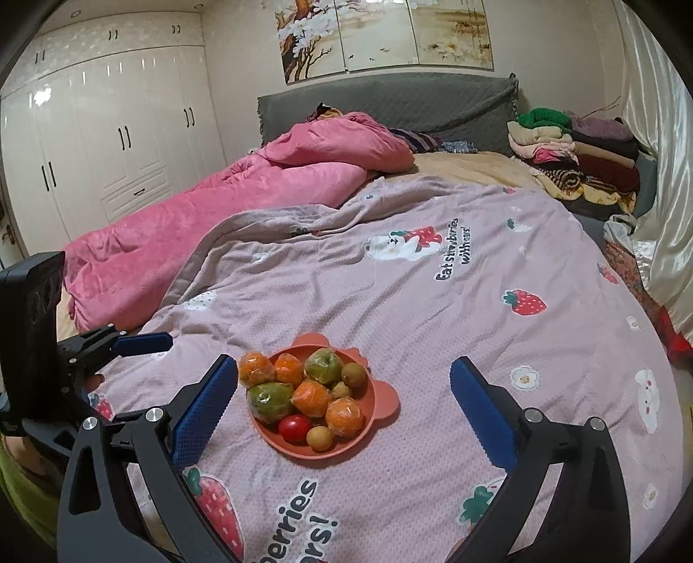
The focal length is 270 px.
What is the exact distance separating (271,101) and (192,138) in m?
0.929

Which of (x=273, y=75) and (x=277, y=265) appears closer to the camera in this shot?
(x=277, y=265)

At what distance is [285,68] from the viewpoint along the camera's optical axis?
1.768m

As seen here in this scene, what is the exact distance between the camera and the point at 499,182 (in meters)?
0.843

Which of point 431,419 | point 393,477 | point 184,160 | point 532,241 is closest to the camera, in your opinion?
point 393,477

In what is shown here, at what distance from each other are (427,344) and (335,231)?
353 millimetres

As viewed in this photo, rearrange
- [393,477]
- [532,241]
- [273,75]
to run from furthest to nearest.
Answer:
[273,75] > [532,241] > [393,477]

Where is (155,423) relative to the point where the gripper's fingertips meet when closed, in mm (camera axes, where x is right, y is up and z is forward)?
(-58, -5, -72)

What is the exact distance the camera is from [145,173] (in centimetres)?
175.4

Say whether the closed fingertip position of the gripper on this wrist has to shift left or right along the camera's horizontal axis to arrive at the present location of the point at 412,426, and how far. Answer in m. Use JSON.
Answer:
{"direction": "right", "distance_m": 0.066}

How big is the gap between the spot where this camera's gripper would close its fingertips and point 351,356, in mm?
177

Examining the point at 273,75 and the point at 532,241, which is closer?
the point at 532,241

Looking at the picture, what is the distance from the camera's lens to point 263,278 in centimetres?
46.7

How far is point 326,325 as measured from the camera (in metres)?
0.357

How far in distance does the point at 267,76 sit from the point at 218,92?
0.653 m

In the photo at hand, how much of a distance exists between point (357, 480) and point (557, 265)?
0.485 meters

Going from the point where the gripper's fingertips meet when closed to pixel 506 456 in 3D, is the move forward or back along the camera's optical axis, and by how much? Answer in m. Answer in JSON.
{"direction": "back", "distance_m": 0.073}

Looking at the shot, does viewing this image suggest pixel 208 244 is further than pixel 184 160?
No

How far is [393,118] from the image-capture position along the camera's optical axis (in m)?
1.660

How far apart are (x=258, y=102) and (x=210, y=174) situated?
0.956 meters

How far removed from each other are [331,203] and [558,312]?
0.603m

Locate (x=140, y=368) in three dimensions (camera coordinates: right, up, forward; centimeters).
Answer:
(-31.6, -12.9, 31.2)

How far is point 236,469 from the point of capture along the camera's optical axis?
208 millimetres

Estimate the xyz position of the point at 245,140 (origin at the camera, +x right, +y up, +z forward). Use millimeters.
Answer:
(-1003, 1491, 2322)

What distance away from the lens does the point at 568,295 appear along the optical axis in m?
0.314

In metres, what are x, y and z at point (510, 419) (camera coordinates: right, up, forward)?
(0.052, -0.042, 0.063)

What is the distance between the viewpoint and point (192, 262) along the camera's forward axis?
442 millimetres
